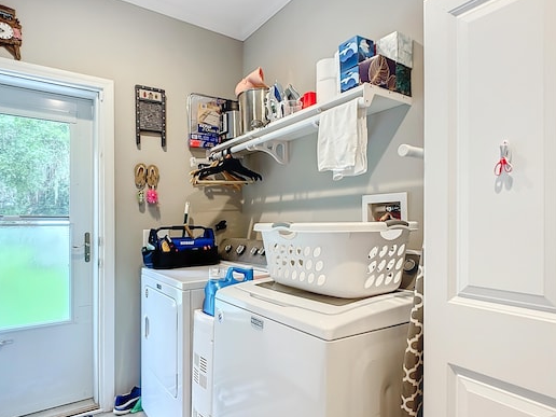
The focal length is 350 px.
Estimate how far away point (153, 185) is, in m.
2.37
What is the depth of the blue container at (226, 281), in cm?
156.6
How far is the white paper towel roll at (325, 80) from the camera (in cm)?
166.3
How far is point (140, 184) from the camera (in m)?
2.33
